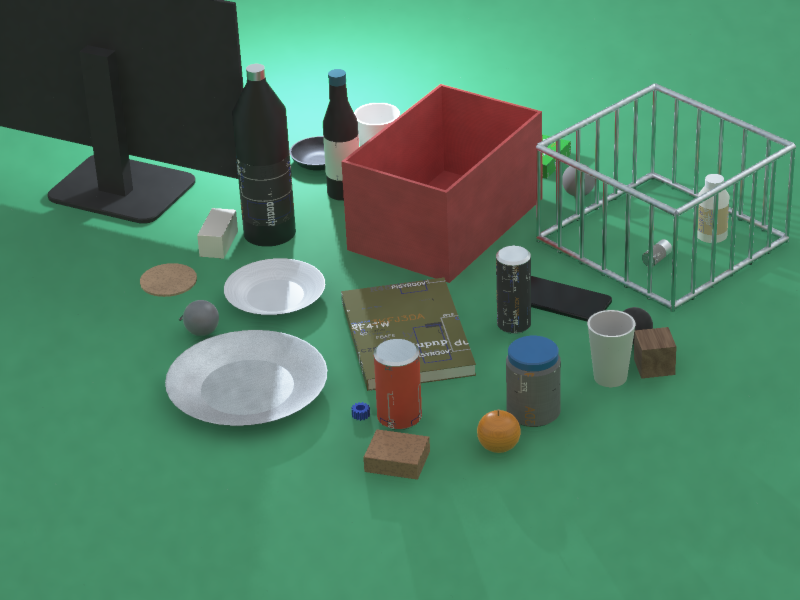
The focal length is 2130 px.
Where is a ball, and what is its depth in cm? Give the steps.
Pixel: (200, 318)
Endpoints: (183, 318), (218, 318)
Span in pixels = 218 - 183 = 35 px
True span: about 5.4 cm
Distance = focal length * true span / span in pixels = 2130 * 5.4 / 35 = 328.6 cm
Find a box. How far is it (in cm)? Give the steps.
Pixel: (217, 233)
Endpoints: (203, 226), (232, 240)
Span in pixels = sqrt((232 - 203)^2 + (240 - 226)^2) = 32 px
True span: about 5.6 cm
Distance = focal length * true span / span in pixels = 2130 * 5.6 / 32 = 372.8 cm
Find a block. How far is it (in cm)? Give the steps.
Pixel: (654, 352)
Endpoints: (652, 329), (657, 376)
Span in pixels = sqrt((657 - 652)^2 + (376 - 329)^2) = 47 px
True span: about 7.1 cm
Distance = focal length * true span / span in pixels = 2130 * 7.1 / 47 = 321.8 cm
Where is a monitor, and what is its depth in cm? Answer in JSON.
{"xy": [125, 94], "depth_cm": 359.0}
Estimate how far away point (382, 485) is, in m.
3.009
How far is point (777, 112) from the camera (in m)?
3.853
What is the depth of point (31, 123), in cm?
372.5
